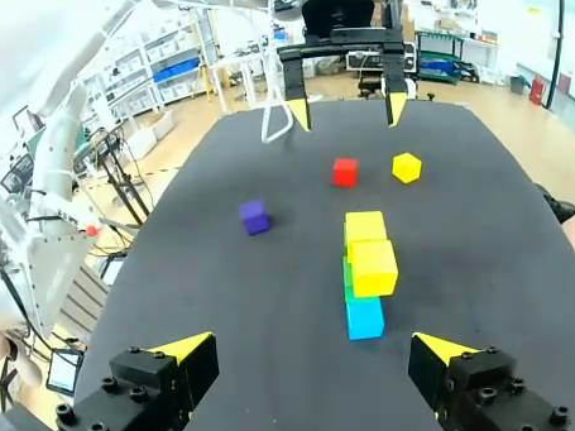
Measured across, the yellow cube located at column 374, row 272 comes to 3.2 cm.
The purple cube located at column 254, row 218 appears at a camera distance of 32.2 cm.
